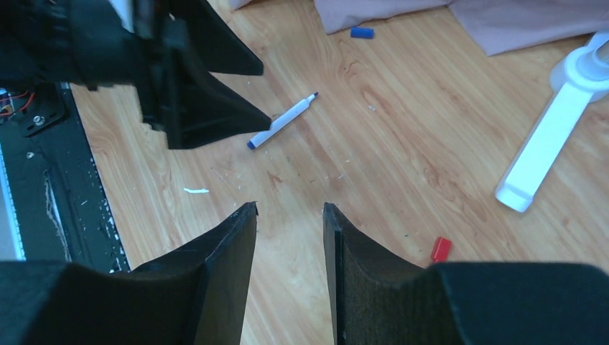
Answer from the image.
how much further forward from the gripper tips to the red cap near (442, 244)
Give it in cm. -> Approximately 6.6 cm
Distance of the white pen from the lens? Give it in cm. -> Approximately 39.1 cm
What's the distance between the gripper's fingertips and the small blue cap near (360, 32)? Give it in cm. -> Approximately 34.5 cm
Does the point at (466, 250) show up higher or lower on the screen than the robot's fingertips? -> Lower
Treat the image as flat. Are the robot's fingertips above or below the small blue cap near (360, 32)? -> Below
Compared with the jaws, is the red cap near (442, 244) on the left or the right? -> Right
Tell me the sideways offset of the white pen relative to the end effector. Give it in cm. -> 0.5 cm right
